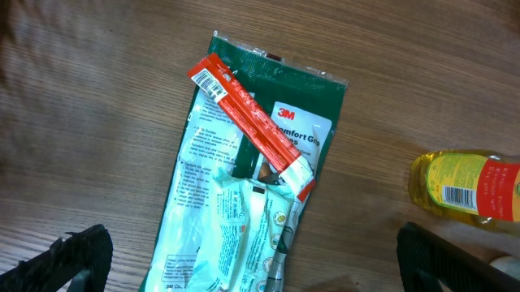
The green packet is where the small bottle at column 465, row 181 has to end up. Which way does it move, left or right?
left
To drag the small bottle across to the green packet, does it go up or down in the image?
up
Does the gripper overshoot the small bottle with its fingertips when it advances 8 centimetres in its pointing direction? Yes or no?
no
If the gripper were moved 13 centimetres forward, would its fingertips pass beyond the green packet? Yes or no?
no
